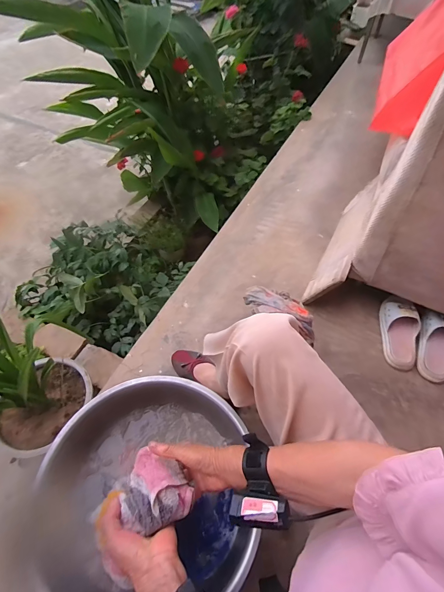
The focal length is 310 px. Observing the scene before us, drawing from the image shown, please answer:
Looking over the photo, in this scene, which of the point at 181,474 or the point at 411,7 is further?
the point at 411,7

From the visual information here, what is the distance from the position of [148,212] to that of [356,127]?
1.228m

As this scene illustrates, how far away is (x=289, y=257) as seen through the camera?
1.113 metres

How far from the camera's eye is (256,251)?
3.689ft

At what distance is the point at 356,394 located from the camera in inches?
33.00

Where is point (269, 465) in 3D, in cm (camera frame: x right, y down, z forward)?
(5.9, 21.3, 38.6)

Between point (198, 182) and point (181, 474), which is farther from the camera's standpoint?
point (198, 182)

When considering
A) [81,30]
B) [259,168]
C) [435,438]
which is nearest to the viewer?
[435,438]

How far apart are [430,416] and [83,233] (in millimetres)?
1446

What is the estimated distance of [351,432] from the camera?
0.407 metres

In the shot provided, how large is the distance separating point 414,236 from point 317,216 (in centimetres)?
55.3

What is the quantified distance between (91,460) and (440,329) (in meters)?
0.940

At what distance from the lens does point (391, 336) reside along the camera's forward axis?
0.892 m

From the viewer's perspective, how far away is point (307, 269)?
3.523 feet

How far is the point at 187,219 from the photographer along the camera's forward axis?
5.848 feet

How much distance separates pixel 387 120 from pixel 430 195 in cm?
28.4

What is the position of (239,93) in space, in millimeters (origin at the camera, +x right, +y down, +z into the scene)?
(126, -1440, 2190)

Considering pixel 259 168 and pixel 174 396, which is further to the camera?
pixel 259 168

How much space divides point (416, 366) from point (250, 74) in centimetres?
214.1

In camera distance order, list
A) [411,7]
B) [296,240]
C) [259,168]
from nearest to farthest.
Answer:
[296,240]
[259,168]
[411,7]

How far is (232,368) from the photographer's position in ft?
1.516

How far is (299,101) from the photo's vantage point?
5.480 ft

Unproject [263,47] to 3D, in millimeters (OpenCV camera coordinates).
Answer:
(268, -1623, 2009)
